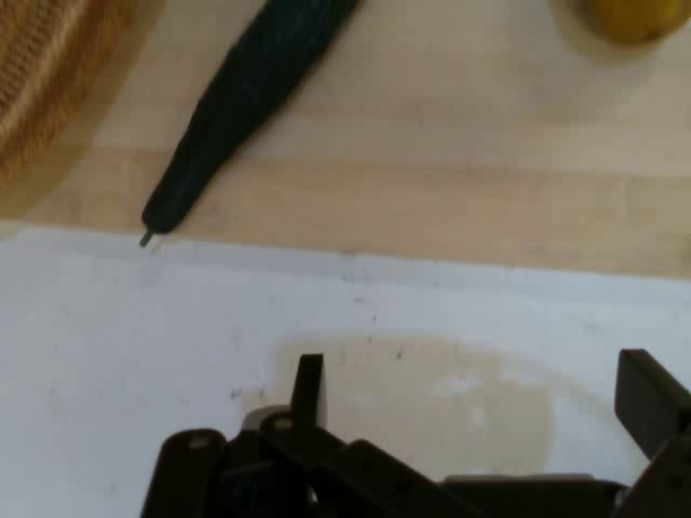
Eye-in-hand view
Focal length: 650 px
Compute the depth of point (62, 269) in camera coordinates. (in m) 0.368 meters
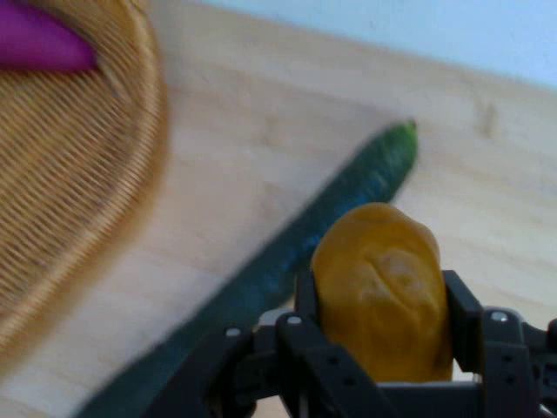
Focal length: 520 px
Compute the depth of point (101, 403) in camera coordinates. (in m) 0.306 meters
